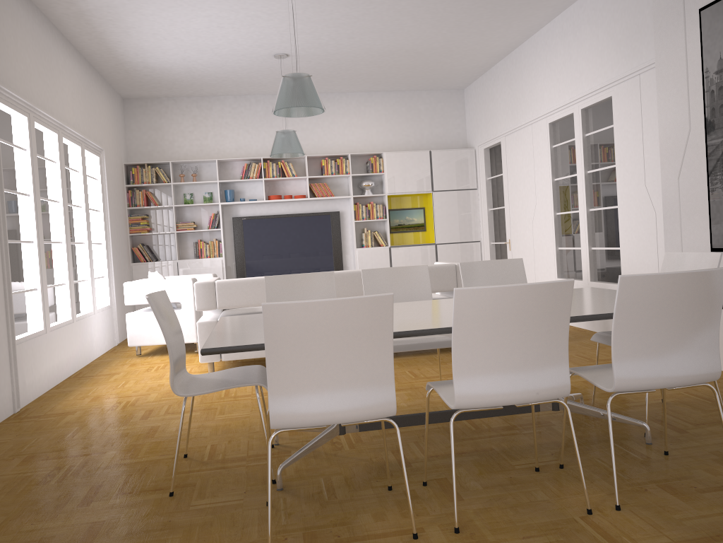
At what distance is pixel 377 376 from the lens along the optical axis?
2329 millimetres

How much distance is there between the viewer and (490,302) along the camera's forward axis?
2.31 metres

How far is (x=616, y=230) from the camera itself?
623 centimetres

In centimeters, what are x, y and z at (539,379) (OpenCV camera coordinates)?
(69, 47, 241)

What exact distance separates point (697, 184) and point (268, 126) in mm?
6639

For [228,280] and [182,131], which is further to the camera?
[182,131]

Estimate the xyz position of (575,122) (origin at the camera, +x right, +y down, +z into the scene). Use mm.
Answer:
(2325, -1470, 6792)

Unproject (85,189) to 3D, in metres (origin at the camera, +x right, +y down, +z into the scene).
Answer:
(-3.12, -0.78, 7.06)

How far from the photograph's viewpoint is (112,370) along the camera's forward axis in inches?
244

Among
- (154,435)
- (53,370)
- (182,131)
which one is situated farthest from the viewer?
(182,131)

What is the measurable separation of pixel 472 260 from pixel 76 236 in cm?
581

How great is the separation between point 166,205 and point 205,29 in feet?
11.4

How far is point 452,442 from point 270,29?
18.5 ft

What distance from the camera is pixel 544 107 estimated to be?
7.51m

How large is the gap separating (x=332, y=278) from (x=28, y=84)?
3409mm

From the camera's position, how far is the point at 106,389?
533 cm

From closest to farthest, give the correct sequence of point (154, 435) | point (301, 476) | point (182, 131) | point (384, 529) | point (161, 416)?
point (384, 529) < point (301, 476) < point (154, 435) < point (161, 416) < point (182, 131)

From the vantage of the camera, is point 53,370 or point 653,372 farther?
point 53,370

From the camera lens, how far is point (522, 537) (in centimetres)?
229

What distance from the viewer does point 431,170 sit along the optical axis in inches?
388

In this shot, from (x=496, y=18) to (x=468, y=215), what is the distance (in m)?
3.56

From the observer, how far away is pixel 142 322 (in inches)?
271
